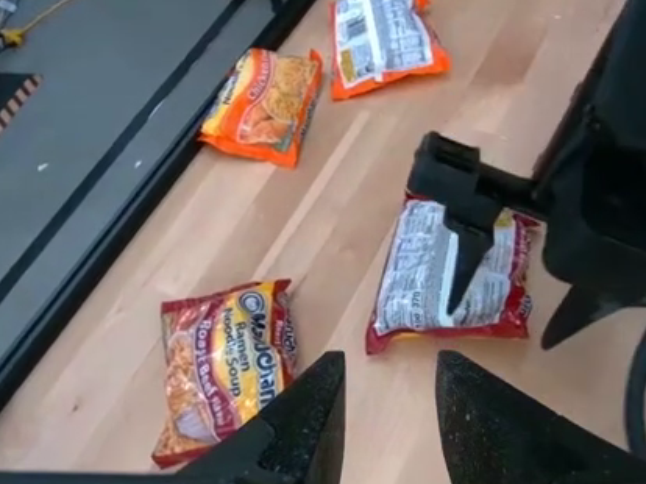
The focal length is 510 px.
Input: gripper to the orange packet @ column 255, row 125: go left or go right?
Output: Left
Input: how far is the orange packet @ column 255, row 125 in front of gripper along the direction its pointing
Round it.
Output: 17 inches
